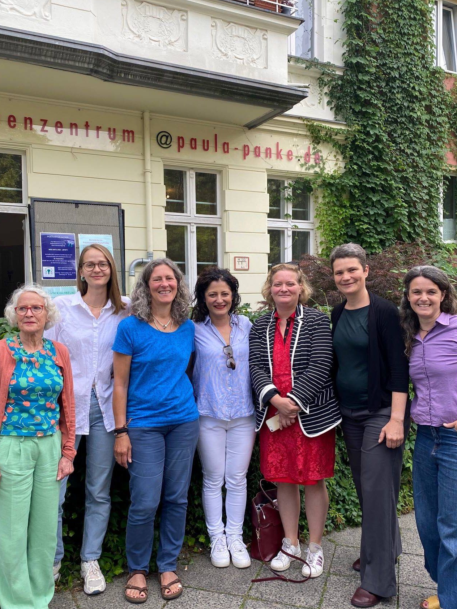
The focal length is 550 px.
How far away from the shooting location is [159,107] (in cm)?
823

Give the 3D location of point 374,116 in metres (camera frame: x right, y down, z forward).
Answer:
(2.65, -3.42, 10.13)

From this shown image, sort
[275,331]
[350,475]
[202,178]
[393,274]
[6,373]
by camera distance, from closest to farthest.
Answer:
[6,373] → [275,331] → [350,475] → [393,274] → [202,178]

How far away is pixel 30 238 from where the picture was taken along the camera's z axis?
7.58 m

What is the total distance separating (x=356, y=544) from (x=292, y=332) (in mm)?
1673

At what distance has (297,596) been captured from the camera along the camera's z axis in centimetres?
317

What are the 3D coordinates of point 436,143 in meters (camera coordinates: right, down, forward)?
(4.16, -3.22, 11.12)

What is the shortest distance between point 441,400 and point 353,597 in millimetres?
1264

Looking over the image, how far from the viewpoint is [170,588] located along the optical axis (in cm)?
314

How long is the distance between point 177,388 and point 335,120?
8.28 m

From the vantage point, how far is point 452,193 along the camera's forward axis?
12.3m

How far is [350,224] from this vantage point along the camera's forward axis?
33.8 feet

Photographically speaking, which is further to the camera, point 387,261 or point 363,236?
point 363,236

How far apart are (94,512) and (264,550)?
1.15 meters

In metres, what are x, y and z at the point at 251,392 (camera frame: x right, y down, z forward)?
(0.15, 0.57, 3.52)

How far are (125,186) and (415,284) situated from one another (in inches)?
244

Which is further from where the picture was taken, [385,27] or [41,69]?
[385,27]

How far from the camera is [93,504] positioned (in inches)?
128

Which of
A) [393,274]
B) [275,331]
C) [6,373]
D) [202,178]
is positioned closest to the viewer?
[6,373]

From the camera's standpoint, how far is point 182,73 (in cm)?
732

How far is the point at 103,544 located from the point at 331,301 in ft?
11.9

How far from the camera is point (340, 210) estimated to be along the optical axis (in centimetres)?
1010
